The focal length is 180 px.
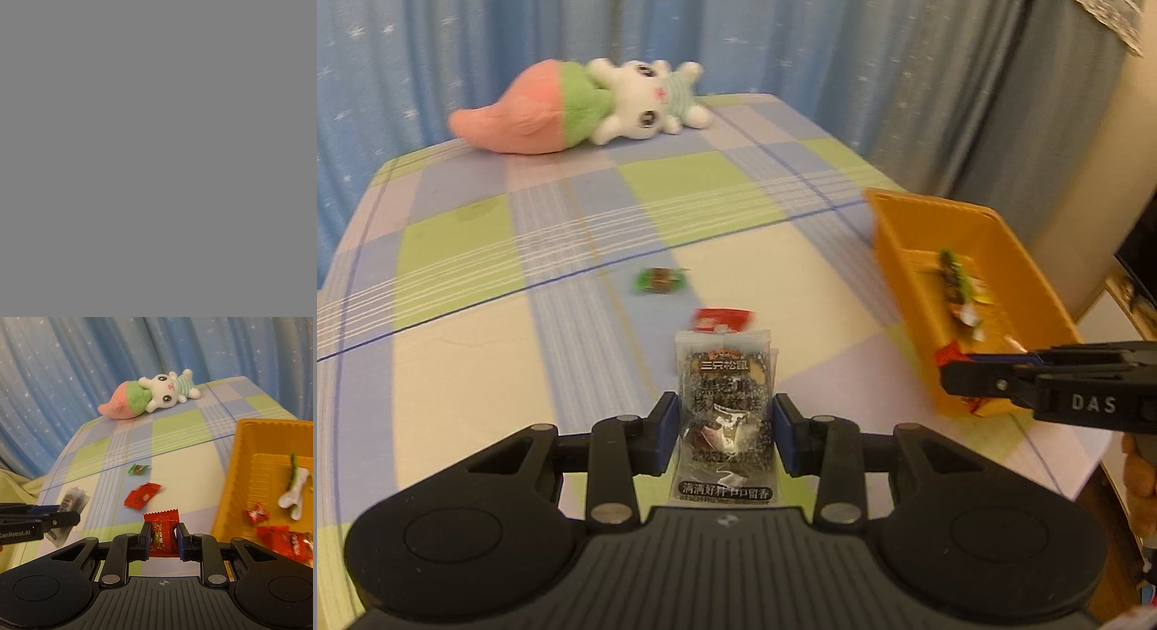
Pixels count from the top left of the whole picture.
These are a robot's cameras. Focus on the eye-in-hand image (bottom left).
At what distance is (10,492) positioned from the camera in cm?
103.4

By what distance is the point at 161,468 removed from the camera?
0.391 metres

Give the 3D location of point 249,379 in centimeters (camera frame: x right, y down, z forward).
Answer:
(45.3, -47.2, 72.4)

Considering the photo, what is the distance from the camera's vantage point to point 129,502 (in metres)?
0.333

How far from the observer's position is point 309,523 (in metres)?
0.185

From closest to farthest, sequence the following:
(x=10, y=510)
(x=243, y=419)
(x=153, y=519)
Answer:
(x=153, y=519) → (x=10, y=510) → (x=243, y=419)

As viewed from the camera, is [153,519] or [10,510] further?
[10,510]

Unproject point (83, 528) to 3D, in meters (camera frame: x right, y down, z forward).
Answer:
(-0.156, 0.114, 0.352)

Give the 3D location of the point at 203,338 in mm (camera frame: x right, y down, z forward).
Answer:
(188, -564, 582)

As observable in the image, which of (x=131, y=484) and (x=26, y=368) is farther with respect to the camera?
(x=26, y=368)

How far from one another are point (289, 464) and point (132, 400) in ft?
1.595

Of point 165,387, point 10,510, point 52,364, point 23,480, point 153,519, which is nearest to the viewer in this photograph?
point 153,519

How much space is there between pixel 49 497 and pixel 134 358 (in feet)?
1.992

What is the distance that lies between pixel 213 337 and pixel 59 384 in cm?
74.3

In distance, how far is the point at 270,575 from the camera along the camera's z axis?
49mm

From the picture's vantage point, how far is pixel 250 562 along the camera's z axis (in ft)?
0.199

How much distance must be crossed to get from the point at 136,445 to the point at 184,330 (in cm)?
57.9

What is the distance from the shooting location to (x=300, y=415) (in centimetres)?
69.0

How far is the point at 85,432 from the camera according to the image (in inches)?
29.26

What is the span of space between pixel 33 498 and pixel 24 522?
1.315 metres

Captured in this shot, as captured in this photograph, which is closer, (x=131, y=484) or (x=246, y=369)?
(x=131, y=484)

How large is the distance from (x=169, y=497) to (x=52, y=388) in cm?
86.1

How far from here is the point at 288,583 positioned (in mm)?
43
